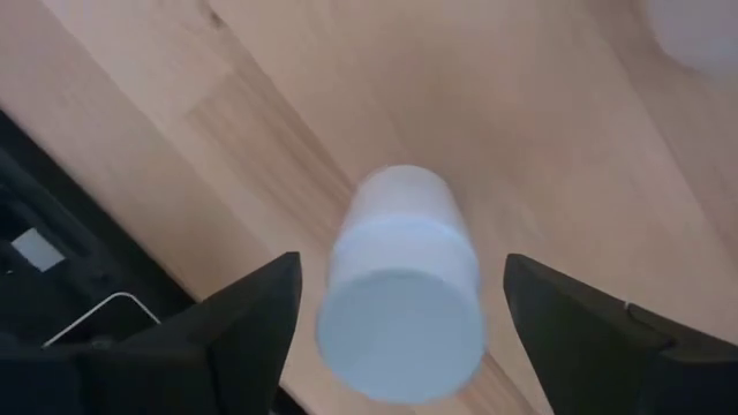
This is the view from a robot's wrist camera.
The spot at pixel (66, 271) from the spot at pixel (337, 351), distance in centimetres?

13.5 cm.

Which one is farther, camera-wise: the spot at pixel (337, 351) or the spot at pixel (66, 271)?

The spot at pixel (66, 271).

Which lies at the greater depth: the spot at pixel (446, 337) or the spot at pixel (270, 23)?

The spot at pixel (270, 23).

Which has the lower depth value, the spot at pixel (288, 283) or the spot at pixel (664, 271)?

The spot at pixel (288, 283).

